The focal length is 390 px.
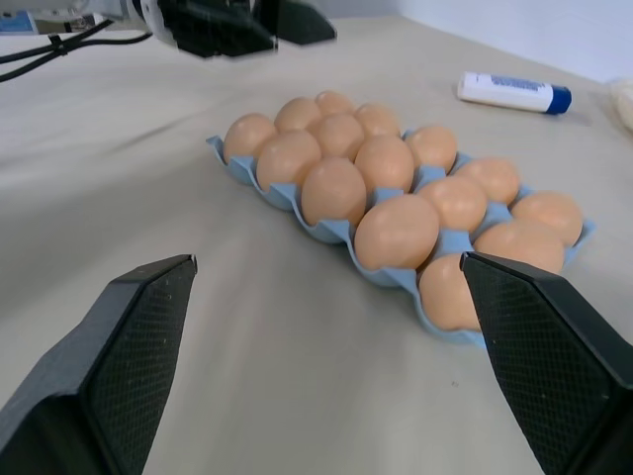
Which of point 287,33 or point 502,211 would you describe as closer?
point 502,211

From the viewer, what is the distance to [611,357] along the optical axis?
58 mm

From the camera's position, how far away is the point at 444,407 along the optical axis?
0.179 meters

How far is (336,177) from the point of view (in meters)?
0.241

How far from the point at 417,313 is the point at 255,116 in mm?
189

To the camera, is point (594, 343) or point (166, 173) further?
point (166, 173)

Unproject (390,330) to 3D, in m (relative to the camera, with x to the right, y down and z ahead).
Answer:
(0.044, 0.052, 0.212)

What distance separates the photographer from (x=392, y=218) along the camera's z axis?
0.219m

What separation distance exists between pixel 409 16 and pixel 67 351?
1024 mm

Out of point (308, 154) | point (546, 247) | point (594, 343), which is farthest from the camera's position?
point (308, 154)

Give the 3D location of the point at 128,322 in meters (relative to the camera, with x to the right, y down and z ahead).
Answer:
(-0.031, 0.015, 0.066)

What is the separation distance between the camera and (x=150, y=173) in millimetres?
313

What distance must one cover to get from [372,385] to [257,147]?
18.4 centimetres

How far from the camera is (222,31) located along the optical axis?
246 millimetres

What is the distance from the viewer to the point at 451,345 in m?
0.208

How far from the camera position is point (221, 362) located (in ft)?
0.617

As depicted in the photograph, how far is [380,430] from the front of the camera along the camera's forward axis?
16.8 cm

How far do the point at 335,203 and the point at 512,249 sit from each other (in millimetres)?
103

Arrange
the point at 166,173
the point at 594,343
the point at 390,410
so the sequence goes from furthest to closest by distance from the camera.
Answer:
the point at 166,173, the point at 390,410, the point at 594,343

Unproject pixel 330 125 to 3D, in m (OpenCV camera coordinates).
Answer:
(0.016, -0.083, 0.296)

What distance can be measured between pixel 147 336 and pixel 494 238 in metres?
0.204

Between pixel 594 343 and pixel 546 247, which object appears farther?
pixel 546 247

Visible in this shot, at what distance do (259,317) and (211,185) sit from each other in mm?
138
